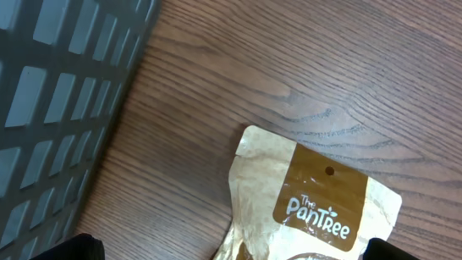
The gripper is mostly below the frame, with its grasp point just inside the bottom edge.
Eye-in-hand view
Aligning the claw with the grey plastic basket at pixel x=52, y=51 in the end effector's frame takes 7.3 cm to the left and 6.0 cm up.
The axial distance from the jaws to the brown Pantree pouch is 9.9 cm.
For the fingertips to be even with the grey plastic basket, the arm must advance 4.8 cm.
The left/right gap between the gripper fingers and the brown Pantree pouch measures 6.4 cm to the right.
